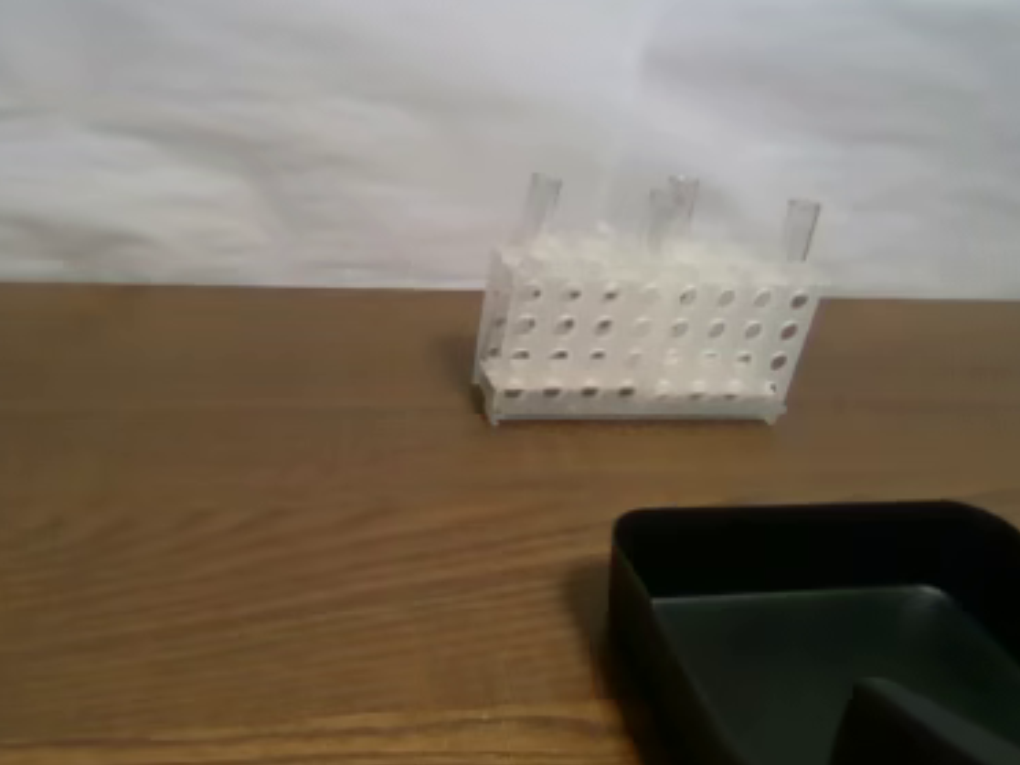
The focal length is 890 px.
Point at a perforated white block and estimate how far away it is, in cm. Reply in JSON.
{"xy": [637, 333], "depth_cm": 48.6}
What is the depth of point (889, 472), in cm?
49.3
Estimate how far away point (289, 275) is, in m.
0.633
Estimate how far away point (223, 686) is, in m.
0.318
